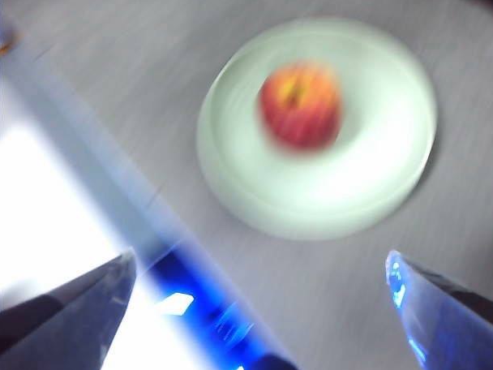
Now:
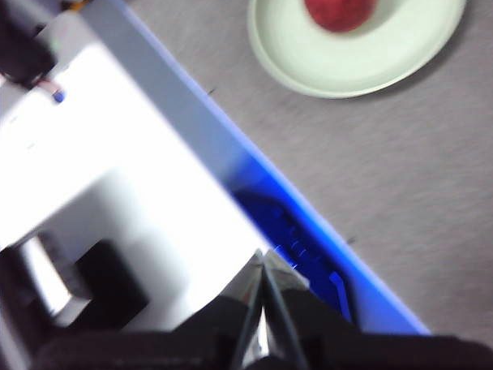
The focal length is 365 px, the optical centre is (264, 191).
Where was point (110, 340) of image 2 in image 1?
on the gripper
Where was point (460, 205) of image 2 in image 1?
hidden
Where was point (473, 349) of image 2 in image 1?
on the gripper
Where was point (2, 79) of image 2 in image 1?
out of view
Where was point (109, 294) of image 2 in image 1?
out of view
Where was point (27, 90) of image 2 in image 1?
out of view
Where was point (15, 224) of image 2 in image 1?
out of view
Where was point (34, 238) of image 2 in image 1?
out of view
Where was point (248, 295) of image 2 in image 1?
on the gripper
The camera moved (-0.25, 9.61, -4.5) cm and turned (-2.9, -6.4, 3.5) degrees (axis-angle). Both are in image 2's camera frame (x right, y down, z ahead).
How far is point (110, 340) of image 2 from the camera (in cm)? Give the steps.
Same point in image 1: it moves with the camera, so can't triangulate
Estimated depth: about 5.6 cm
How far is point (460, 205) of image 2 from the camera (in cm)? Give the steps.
Same point in image 1: hidden, so can't triangulate
Estimated depth: about 31.6 cm
